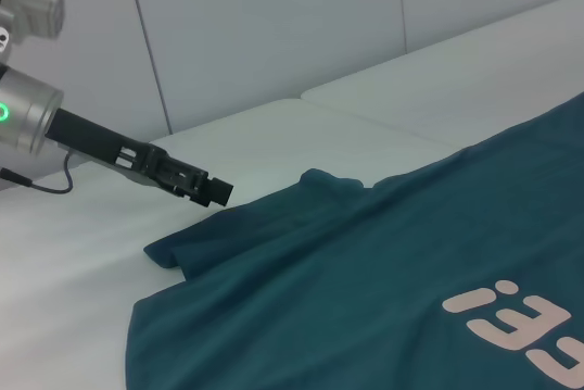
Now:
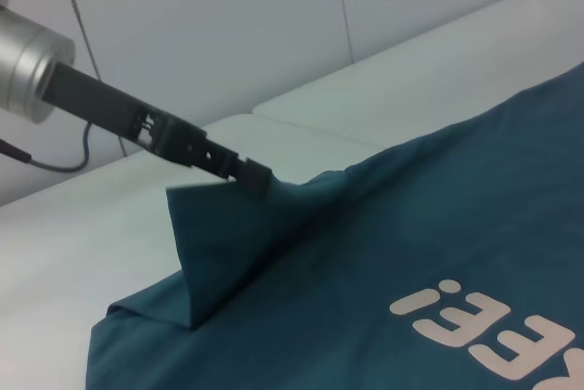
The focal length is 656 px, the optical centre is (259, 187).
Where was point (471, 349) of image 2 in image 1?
[529, 353]
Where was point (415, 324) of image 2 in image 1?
[469, 323]
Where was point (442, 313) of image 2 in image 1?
[498, 314]
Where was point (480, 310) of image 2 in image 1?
[538, 313]
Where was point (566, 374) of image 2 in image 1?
out of view
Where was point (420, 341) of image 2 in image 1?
[474, 341]
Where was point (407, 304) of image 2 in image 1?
[461, 302]
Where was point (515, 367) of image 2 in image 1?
[575, 375]
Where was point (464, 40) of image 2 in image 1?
[523, 37]
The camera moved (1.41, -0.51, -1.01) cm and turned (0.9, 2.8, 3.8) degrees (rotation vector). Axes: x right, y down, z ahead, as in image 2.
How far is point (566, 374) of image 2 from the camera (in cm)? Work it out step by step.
In image 1: out of view, so can't triangulate
Depth by eye ≈ 34.1 cm
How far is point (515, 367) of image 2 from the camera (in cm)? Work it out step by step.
In image 1: (575, 375)
Lens distortion: small
Corrected for the turn = (575, 375) rotated by (-0.9, -2.8, -3.8) degrees = (549, 362)
Parallax in x = 549 - 515 = 34 px
Pixels from centre = 549 - 259 = 290 px
Depth = (focal length * move right - pixels from centre * move ahead) / parallax = (656 * 1.41 - 290 * (-1.01)) / 34 = (924.96 - (-292.9)) / 34 = 1217.86 / 34 = 35.8 cm
